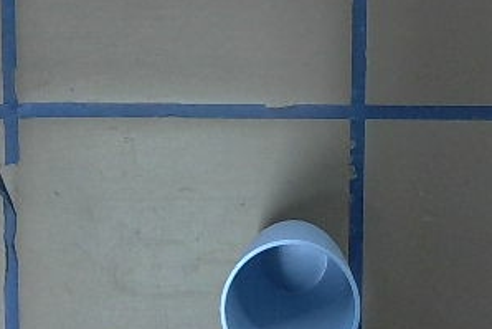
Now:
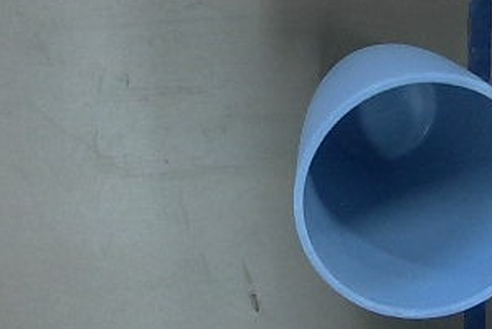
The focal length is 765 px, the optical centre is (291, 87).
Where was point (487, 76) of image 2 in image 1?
[358, 244]
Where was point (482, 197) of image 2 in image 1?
[339, 316]
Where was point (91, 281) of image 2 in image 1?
out of view
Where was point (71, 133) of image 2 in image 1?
[101, 264]
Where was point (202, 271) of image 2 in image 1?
out of view
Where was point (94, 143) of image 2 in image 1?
[114, 271]
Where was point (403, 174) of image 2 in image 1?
[305, 303]
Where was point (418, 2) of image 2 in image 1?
[318, 195]
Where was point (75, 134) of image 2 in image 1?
[103, 265]
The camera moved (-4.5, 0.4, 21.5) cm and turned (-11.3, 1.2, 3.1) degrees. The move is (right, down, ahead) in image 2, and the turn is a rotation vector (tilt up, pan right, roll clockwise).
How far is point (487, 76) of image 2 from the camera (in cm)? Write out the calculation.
Match in image 1: (358, 244)
Lens distortion: small
Corrected for the turn = (358, 244) rotated by (11.3, -1.2, -3.1) degrees = (345, 88)
Disparity in x = 345 − 487 = -142 px
Pixels from centre = 345 − 291 = 54 px
Depth = (focal length × move right − pixels from centre × move ahead) / disparity = (765 × (-4.5) − 54 × 21.5) / (-142) = (-3442.5 − 1161) / (-142) = -4603.5 / (-142) = 32.4 cm
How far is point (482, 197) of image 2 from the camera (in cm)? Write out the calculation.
Match in image 1: (339, 316)
Lens distortion: small
Corrected for the turn = (339, 316) rotated by (11.3, -1.2, -3.1) degrees = (329, 156)
Disparity in x = 329 − 482 = -153 px
Pixels from centre = 329 − 291 = 38 px
Depth = (focal length × move right − pixels from centre × move ahead) / disparity = (765 × (-4.5) − 38 × 21.5) / (-153) = (-3442.5 − 817) / (-153) = -4259.5 / (-153) = 27.8 cm
